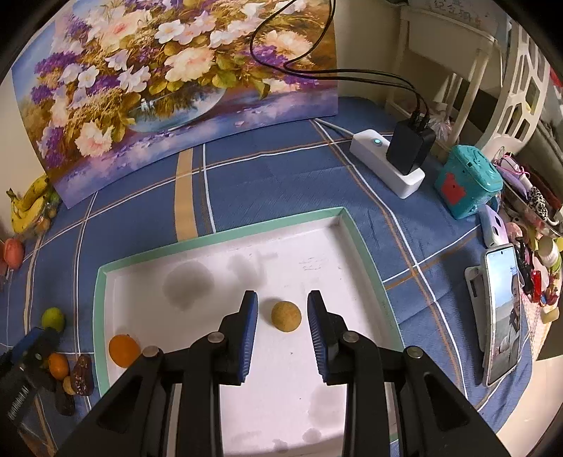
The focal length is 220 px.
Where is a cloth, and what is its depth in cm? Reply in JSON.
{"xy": [282, 183], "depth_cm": 26.2}
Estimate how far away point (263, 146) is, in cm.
30.4
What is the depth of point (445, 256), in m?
0.205
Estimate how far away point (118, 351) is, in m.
0.142
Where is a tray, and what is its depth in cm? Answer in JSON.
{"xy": [225, 236], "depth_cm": 20.5}
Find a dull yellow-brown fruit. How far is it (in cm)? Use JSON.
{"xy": [286, 315], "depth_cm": 16.7}
